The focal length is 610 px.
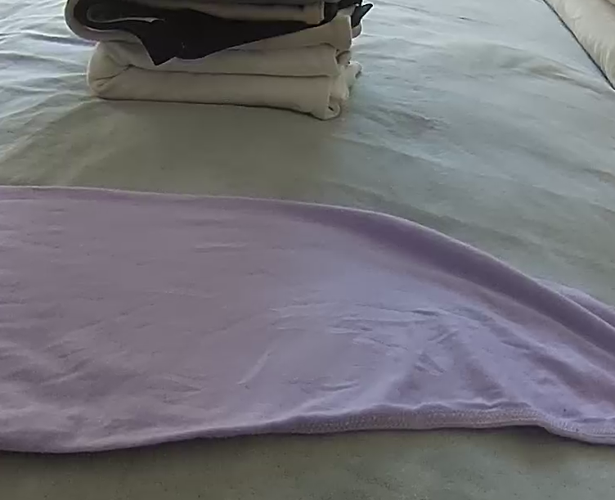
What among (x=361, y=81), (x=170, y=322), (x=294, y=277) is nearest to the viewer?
(x=170, y=322)

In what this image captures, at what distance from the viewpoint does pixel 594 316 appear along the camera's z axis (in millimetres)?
273

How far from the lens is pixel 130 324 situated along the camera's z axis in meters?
0.230

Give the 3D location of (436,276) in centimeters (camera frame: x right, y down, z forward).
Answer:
(6.1, 1.1, 28.6)

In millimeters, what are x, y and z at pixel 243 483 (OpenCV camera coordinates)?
(-20, 74, 183)

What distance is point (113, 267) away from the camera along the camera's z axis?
25.6 cm

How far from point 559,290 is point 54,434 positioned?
0.804 feet

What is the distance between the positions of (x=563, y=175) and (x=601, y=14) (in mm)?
415

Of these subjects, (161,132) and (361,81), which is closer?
(161,132)

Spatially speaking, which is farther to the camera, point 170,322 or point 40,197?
point 40,197

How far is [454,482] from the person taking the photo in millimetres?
195

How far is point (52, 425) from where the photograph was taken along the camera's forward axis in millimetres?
184

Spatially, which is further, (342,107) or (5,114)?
(342,107)

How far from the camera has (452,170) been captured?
0.369m

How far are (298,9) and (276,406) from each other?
266 mm

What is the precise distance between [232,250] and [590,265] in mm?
199

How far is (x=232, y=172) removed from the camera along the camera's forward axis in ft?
1.081

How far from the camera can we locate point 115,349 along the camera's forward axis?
21.9cm

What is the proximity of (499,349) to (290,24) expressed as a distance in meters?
0.238

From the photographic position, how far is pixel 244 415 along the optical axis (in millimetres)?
203

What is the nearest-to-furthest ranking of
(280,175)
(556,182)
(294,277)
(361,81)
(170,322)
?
1. (170,322)
2. (294,277)
3. (280,175)
4. (556,182)
5. (361,81)

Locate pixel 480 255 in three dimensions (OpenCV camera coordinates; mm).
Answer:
(85, 0, 293)

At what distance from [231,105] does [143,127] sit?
66 mm
